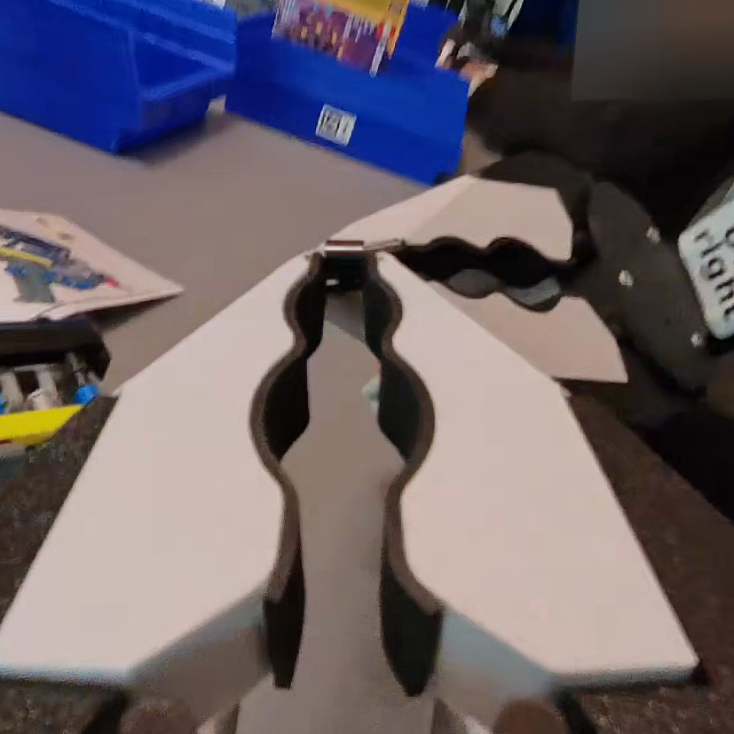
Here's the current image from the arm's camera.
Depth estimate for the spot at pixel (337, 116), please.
It's about 812 mm away.
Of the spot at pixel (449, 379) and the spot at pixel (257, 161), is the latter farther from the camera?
yes
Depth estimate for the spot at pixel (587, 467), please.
The depth is 87 mm.
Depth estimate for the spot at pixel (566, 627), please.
70 mm.
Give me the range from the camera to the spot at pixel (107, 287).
Approximately 385 mm.
